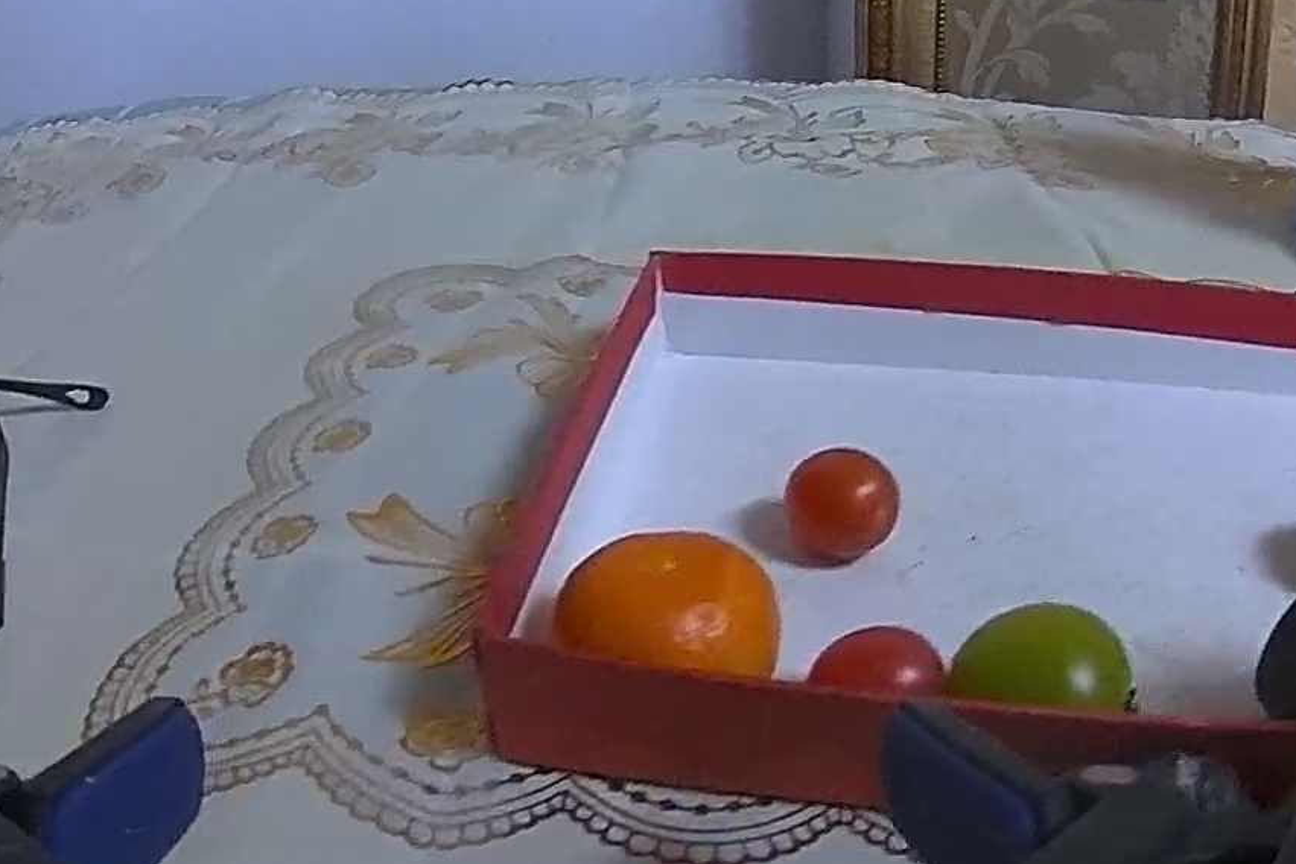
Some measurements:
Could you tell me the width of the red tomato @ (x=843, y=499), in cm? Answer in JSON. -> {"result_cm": 2.7}
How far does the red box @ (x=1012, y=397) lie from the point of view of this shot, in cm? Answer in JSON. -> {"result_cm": 32.8}
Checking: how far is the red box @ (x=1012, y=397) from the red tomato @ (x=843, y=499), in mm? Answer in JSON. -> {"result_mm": 104}
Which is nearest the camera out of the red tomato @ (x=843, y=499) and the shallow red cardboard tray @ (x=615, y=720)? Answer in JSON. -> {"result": "shallow red cardboard tray"}
